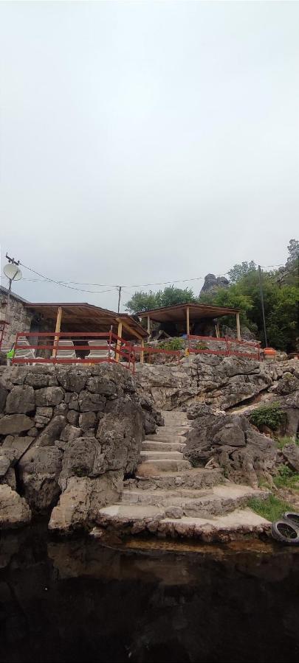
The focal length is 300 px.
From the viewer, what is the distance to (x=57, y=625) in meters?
3.47

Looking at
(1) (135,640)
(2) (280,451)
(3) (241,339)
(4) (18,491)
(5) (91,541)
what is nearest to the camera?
(1) (135,640)

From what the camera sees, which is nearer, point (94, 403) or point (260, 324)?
point (94, 403)

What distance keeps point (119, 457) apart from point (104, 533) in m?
1.55

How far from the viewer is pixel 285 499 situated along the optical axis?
7207mm

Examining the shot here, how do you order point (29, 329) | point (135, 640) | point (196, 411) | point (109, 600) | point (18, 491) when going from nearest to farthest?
point (135, 640) → point (109, 600) → point (18, 491) → point (196, 411) → point (29, 329)

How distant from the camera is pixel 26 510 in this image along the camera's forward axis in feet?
20.6

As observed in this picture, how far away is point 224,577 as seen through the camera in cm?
453

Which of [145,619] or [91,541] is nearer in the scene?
[145,619]

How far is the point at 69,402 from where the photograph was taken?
24.9 feet

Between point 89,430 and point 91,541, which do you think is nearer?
point 91,541

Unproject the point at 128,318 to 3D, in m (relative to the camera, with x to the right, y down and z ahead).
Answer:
(-0.98, -0.59, 13.89)

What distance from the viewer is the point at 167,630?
3.45 m

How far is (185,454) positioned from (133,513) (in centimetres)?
264

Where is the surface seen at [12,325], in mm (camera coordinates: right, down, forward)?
(-6289, -254, 13922)

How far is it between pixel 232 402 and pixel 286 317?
492 inches

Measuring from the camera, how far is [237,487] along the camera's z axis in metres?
7.19

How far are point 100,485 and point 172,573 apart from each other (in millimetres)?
2419

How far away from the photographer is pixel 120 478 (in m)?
6.82

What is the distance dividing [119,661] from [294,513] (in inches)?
194

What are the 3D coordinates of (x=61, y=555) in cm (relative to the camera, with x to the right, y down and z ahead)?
(-147, 375, 507)

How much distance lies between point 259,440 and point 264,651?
546cm

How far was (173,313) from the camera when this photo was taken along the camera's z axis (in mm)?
20531
